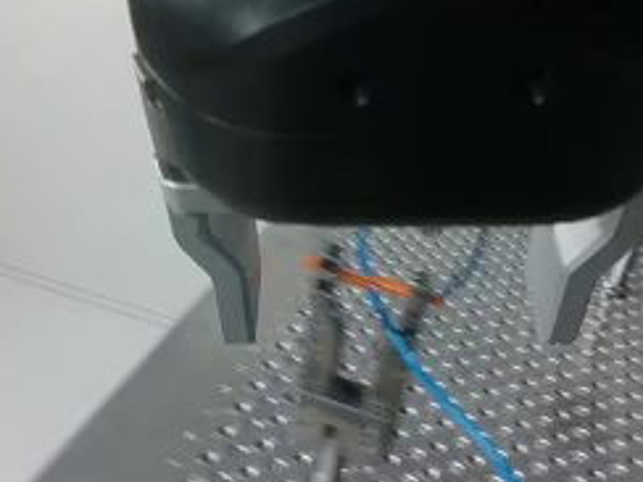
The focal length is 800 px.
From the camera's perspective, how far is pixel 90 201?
1.484 metres

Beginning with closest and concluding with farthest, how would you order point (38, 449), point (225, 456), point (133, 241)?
1. point (225, 456)
2. point (38, 449)
3. point (133, 241)

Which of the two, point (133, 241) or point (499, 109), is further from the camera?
point (133, 241)

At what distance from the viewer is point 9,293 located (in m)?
1.600

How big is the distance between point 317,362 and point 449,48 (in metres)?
0.169

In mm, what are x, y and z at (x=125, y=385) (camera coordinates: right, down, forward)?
(-101, 75, 412)

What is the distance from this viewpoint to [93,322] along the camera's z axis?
1.565m

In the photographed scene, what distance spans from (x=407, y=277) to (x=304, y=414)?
32.0 cm

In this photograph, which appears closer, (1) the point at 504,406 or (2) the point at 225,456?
(2) the point at 225,456

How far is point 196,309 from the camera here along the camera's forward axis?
48.2 cm

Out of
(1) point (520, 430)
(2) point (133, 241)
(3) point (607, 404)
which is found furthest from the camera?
(2) point (133, 241)

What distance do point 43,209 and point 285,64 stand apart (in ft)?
5.061

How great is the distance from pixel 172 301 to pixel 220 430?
3.807ft

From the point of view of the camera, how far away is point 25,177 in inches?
59.46

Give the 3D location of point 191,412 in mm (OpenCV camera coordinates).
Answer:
(-66, 87, 403)

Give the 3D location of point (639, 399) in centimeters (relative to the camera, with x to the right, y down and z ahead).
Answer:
(18.9, 9.4, 47.1)

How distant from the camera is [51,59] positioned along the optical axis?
1.377 meters

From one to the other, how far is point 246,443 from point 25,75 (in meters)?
1.188

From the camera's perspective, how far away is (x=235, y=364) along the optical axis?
1.450 feet

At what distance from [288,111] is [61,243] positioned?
5.094ft

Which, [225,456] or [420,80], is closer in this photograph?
[420,80]

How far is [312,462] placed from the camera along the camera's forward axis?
385 millimetres

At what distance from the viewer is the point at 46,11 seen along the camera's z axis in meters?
1.341
